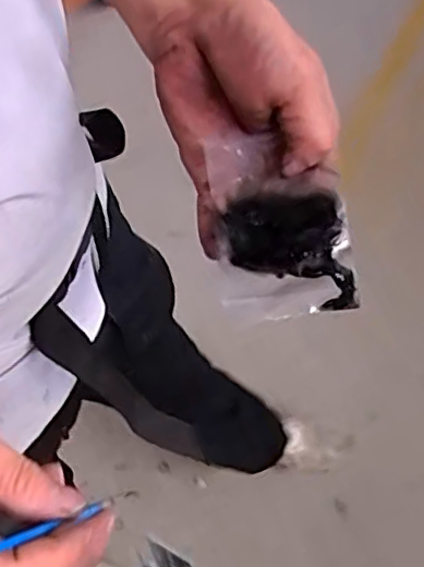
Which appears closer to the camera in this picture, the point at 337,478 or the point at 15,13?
the point at 15,13

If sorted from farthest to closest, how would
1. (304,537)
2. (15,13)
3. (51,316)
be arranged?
(304,537)
(51,316)
(15,13)

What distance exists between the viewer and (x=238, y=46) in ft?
1.092

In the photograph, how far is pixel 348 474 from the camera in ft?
4.428

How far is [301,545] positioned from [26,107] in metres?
1.116

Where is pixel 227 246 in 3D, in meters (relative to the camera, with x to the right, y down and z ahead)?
(0.008, -0.019, 0.358)

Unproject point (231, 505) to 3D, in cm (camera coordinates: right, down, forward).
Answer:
(3.9, 44.0, 128.5)

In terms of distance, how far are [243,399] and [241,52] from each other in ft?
2.996

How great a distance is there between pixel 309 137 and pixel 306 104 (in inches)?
0.65

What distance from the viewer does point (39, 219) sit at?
378mm

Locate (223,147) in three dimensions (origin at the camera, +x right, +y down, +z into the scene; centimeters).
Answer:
(0.7, -7.4, 36.5)

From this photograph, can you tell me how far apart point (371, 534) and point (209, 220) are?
107.6 centimetres

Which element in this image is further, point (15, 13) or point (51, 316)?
point (51, 316)

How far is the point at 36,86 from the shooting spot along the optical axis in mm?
345

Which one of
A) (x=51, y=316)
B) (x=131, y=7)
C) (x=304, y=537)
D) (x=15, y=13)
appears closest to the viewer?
(x=15, y=13)

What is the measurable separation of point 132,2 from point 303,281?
0.184m

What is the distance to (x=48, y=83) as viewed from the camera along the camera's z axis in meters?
0.359

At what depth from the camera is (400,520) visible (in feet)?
4.207

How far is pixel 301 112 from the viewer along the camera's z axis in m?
0.336

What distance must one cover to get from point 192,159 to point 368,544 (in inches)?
42.79

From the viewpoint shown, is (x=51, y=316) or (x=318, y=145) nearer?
(x=318, y=145)

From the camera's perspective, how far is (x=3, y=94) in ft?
1.043

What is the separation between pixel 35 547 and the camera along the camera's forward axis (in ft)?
0.791
